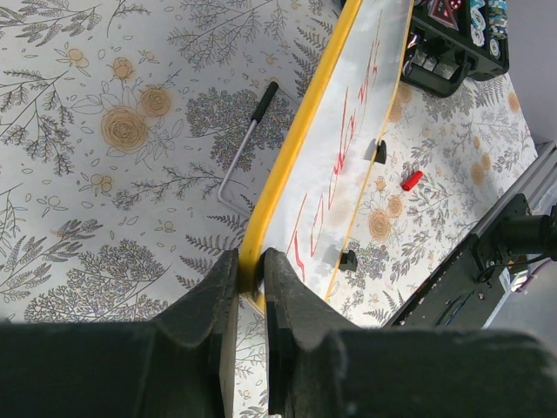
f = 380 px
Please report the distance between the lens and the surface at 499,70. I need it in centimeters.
62.1 cm

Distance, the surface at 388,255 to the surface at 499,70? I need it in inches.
15.0 in

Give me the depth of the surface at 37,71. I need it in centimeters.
29.0 cm

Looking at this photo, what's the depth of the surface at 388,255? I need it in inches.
19.4 in

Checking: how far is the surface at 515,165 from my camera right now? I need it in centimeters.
71.7 cm

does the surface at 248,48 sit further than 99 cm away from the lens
No

